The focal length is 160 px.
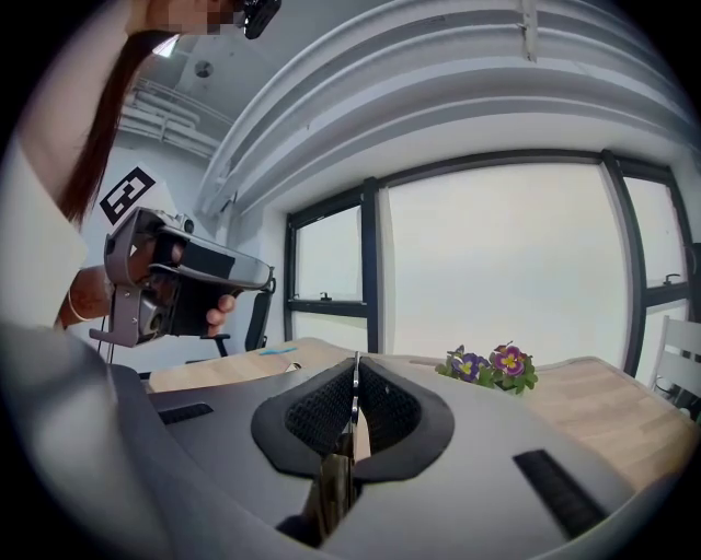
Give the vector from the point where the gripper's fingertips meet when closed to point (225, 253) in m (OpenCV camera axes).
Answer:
(-0.101, -0.073, 0.008)

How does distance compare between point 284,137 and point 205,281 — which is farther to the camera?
point 284,137

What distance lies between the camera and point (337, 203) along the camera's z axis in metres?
1.228

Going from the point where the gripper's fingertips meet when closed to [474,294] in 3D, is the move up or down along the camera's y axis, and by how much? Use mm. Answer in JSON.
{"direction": "down", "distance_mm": 38}

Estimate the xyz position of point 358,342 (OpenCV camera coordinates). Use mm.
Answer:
(23, 453, 1101)

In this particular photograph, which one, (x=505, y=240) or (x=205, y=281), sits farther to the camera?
(x=505, y=240)

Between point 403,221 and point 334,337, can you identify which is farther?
point 334,337

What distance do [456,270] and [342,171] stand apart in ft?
3.046

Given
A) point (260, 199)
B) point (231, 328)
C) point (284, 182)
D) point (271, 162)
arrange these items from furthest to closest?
point (231, 328) > point (260, 199) > point (284, 182) > point (271, 162)

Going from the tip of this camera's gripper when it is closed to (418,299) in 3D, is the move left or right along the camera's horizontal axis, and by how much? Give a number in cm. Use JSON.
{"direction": "right", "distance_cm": 38.6}

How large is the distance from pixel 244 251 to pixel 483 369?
196.2cm

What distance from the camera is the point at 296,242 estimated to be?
150.2 cm

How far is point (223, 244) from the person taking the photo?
1506mm

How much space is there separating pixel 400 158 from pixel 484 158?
50.5cm

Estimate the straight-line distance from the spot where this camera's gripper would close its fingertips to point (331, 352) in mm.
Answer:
662

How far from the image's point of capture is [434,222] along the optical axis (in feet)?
2.972

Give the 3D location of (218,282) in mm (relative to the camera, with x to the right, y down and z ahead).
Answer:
(-113, 4, 113)

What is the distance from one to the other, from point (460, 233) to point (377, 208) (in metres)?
0.537

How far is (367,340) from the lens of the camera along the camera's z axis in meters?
0.989

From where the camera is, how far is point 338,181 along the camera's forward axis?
107.2 cm

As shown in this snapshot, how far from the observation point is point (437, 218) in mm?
896

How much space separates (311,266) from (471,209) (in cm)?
123.6

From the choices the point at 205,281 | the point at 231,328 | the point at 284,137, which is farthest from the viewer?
the point at 231,328

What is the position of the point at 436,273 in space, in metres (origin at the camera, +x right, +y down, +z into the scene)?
(0.466, -0.023, 0.894)

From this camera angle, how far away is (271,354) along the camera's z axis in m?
0.638

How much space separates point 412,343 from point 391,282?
0.407 meters

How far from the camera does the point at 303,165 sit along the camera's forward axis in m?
1.080
